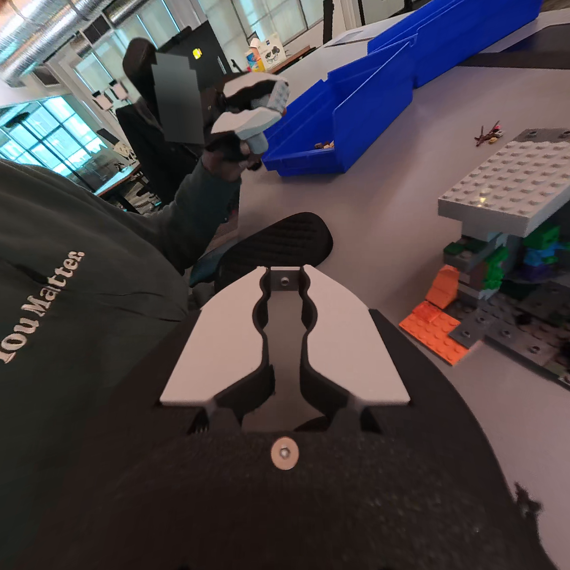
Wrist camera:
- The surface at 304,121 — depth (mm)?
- 571 mm.
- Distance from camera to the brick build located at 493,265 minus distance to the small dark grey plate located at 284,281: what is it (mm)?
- 25 mm.
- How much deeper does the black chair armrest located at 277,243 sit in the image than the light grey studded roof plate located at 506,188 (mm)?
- 213 mm.
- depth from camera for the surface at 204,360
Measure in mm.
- 74 mm.
